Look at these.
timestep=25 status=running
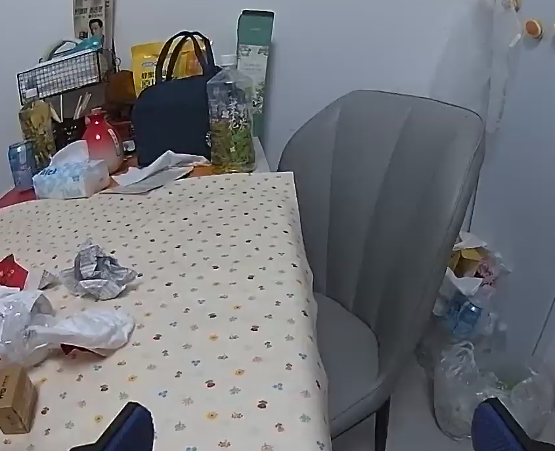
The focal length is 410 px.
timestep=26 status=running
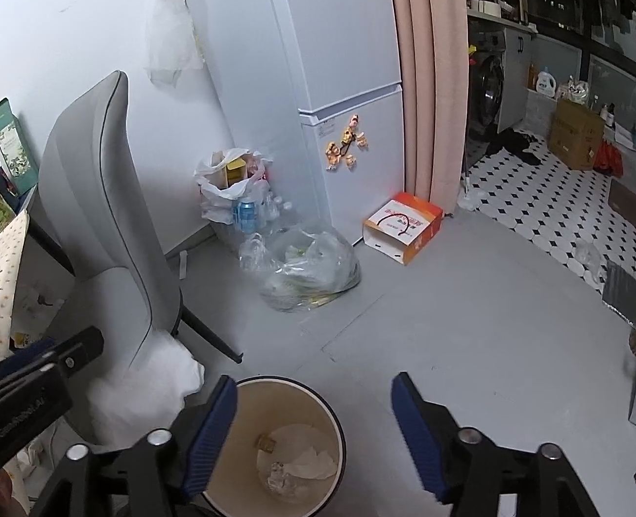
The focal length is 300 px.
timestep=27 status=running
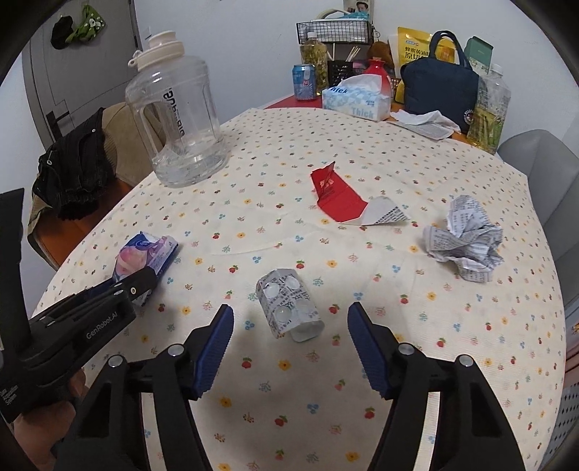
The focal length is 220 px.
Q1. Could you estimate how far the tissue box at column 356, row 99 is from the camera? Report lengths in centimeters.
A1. 36.6 cm

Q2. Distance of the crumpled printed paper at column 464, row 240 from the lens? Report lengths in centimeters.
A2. 12.6 cm

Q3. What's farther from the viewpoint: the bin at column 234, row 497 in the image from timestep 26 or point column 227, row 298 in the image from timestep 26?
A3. point column 227, row 298 in the image from timestep 26

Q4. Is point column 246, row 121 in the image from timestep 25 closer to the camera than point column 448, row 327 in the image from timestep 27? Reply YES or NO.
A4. NO

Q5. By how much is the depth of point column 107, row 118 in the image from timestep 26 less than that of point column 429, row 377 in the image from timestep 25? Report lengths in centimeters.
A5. 81.8 cm

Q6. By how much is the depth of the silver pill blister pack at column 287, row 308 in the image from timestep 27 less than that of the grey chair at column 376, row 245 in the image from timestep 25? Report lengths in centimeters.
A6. 65.4 cm

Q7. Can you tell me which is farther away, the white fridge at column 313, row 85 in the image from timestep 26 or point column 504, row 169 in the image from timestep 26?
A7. point column 504, row 169 in the image from timestep 26

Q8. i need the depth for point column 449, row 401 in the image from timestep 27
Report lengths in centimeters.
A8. 4.8 cm

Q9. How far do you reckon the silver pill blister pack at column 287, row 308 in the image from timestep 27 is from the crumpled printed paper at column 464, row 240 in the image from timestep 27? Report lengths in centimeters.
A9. 13.6 cm

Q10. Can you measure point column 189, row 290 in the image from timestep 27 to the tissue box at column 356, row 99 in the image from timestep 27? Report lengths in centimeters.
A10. 45.1 cm

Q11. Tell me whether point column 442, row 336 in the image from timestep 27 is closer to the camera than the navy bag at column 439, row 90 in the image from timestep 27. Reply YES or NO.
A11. YES

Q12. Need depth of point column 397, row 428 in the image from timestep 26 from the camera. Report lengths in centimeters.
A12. 69.4 cm

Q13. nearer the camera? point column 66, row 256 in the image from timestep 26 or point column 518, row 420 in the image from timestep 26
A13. point column 518, row 420 in the image from timestep 26

